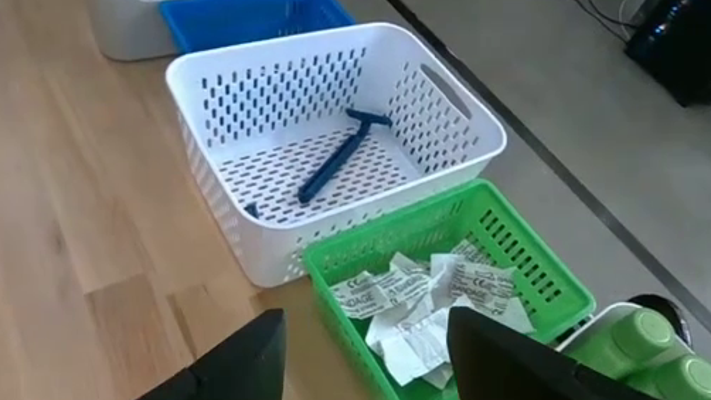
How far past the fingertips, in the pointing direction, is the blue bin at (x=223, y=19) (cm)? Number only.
35.1
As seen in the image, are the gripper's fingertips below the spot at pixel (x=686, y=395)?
no
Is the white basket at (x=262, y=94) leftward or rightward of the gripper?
left
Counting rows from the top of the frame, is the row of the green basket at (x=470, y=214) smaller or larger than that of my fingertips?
smaller
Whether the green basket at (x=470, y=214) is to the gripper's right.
yes
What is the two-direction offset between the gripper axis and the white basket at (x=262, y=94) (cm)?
6.2 to the left / 4.1 up
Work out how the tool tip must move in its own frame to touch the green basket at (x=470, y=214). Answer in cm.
9.2 to the right / 4.1 down / 22.6 forward
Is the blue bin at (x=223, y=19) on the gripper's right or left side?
left
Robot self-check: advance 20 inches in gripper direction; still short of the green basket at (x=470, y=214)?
no
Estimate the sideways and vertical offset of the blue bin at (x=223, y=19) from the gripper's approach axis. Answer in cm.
10.6 to the left / 10.1 up
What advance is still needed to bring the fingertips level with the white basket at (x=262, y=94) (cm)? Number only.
26.8
